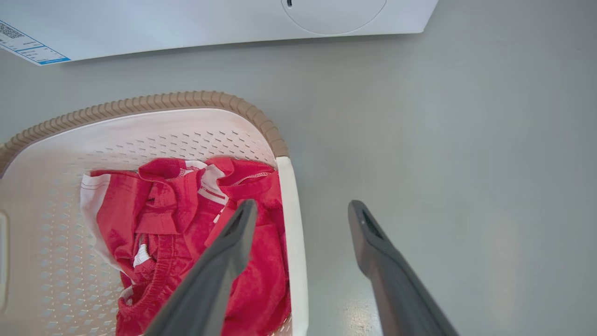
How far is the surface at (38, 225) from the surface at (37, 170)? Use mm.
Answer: Just about 52 millimeters.
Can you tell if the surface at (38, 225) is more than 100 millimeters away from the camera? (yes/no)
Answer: Yes.
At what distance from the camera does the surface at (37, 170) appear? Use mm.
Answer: Estimated at 164 millimeters.
